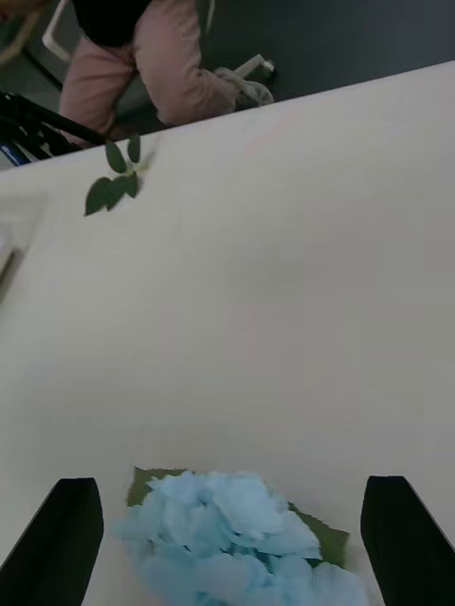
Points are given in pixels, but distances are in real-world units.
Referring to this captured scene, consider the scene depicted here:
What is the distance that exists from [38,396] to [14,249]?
1.113 ft

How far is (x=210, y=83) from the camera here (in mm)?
1213

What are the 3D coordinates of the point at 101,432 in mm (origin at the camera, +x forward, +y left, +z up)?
(405, 132, -140)

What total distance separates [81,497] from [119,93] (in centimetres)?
160.1

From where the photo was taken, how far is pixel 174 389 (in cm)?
37.2

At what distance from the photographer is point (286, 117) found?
428mm

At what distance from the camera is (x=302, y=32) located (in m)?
1.69

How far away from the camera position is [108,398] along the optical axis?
41.8 cm

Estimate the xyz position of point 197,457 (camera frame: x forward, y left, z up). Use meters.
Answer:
(0.330, 0.022, -0.137)

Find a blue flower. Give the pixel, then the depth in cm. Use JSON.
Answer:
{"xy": [243, 544], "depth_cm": 23.0}

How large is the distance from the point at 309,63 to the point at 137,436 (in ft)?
5.76

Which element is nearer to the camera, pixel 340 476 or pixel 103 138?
pixel 340 476

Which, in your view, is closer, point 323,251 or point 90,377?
point 323,251

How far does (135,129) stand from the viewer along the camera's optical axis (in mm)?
1484

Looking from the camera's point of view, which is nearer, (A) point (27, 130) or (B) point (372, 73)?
(A) point (27, 130)

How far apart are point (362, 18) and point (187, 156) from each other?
5.076 feet

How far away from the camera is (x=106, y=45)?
129.1cm

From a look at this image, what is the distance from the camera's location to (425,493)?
0.766 ft
